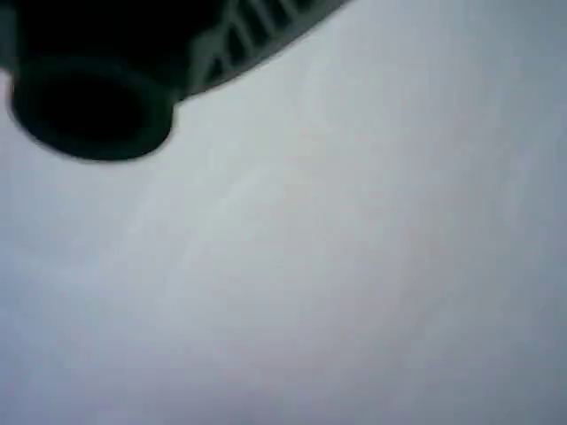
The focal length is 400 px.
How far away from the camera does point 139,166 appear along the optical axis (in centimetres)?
25.1

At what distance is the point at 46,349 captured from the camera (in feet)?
0.83

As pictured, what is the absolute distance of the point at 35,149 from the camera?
24.6 centimetres

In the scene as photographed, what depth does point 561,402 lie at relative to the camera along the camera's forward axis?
282 mm

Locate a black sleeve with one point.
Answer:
(92, 111)

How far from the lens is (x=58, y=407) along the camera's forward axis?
25.5 centimetres

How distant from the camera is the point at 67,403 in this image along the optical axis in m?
0.26

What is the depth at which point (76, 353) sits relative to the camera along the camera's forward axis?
254mm
